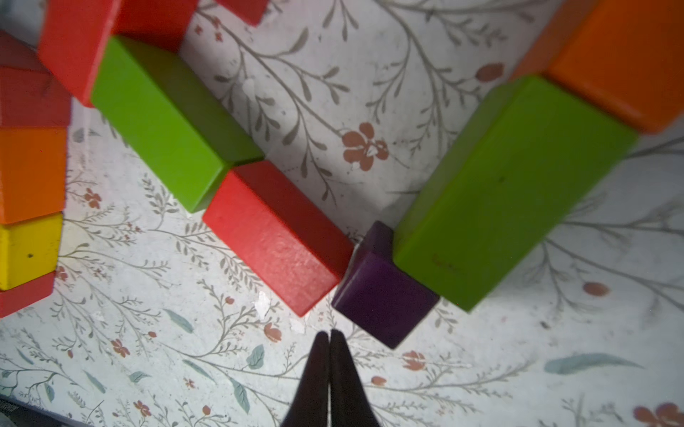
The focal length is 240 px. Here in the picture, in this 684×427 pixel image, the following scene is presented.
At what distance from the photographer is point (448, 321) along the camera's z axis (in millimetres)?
113

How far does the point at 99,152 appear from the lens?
14.4 cm

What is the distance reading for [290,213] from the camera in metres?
0.097

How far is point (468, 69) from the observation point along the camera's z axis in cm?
8.5

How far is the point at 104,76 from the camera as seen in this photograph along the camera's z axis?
0.301 feet

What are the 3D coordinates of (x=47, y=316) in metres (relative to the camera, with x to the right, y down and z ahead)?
(-0.259, 0.091, 0.218)

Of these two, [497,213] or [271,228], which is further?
[271,228]

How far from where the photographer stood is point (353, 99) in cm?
9.8

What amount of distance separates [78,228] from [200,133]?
16.0 centimetres

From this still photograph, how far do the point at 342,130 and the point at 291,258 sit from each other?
2.13 inches

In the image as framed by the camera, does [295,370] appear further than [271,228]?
Yes

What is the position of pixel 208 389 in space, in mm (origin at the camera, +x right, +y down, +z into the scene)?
(-93, 127, 181)

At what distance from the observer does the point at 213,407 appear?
18.5 centimetres

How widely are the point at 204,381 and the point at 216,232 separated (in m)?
0.145

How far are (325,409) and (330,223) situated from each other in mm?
66

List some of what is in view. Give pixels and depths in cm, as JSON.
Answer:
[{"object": "purple cube", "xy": [381, 300], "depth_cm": 8.8}, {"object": "green brick", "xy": [511, 192], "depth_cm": 6.6}, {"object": "floral mat", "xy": [148, 351], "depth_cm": 18.8}, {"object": "red brick", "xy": [273, 236], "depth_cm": 9.3}]

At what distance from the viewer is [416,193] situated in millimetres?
101

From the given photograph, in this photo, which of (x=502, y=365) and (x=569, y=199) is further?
(x=502, y=365)
